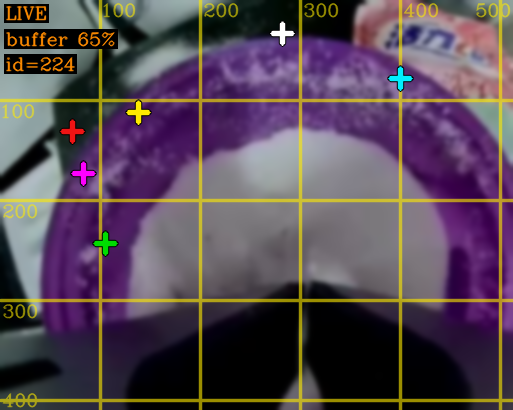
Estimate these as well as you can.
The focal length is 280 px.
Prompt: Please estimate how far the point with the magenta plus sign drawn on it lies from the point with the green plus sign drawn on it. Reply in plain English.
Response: The distance is about 0.032 m.

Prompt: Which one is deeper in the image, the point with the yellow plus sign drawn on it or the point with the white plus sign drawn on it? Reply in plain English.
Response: That would be the point with the white plus sign drawn on it.

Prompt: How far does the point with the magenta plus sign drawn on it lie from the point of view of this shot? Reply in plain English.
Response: It's roughly 0.088 m from the lens.

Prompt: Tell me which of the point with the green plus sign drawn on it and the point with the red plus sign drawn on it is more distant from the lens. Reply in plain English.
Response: I think the point with the red plus sign drawn on it.

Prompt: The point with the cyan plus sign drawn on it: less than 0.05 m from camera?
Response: Nope.

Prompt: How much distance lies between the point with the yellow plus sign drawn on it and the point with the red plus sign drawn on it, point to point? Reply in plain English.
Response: Around 0.241 m.

